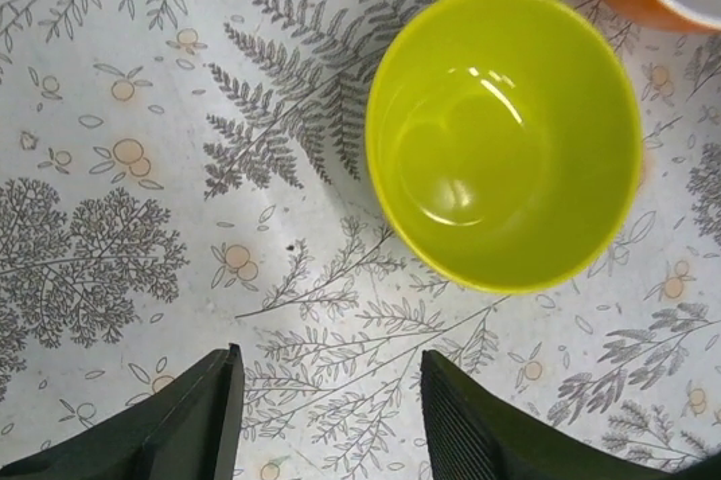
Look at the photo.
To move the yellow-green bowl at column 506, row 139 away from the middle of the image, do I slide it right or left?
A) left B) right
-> B
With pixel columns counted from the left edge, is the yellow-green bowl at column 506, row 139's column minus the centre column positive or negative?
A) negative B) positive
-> B
